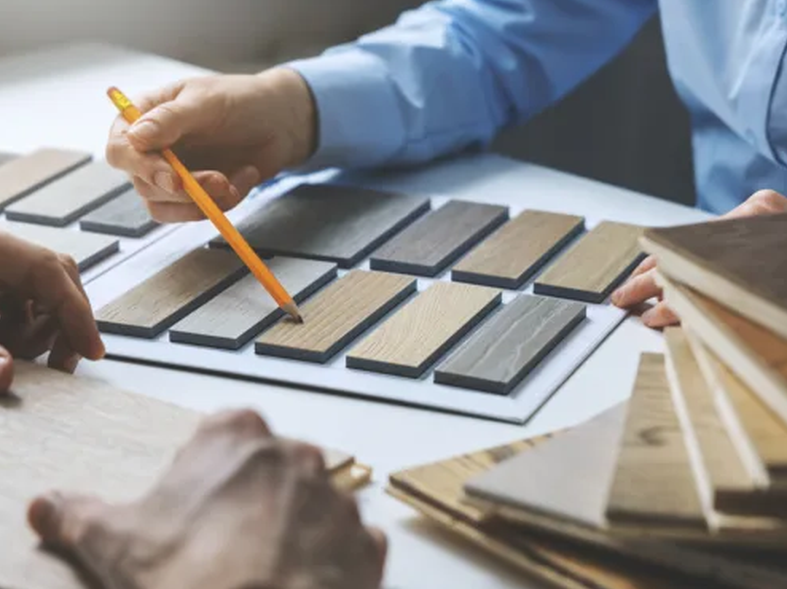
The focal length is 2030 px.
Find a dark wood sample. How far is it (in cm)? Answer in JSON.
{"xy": [328, 223], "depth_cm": 108.7}
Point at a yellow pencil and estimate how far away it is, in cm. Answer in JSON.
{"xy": [215, 215], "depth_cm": 104.2}
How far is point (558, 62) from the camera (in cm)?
132.5
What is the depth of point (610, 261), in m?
1.019
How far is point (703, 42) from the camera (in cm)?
121.0
